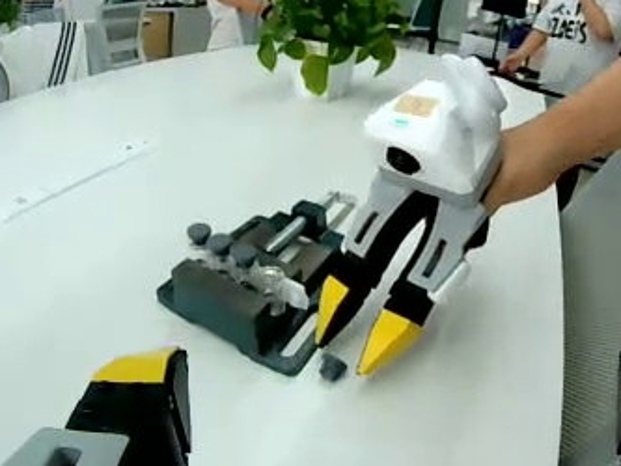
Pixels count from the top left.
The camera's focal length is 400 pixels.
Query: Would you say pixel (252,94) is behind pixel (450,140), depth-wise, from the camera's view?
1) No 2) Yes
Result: 2
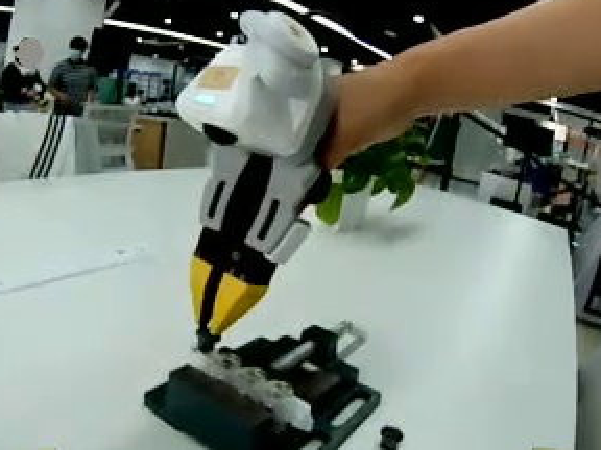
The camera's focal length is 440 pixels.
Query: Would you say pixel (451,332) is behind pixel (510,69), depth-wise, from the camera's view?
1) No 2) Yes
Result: 2
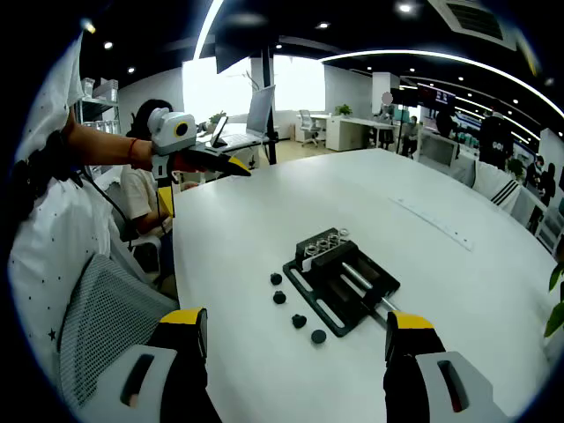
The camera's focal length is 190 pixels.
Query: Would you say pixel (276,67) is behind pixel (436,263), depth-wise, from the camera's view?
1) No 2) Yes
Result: 2
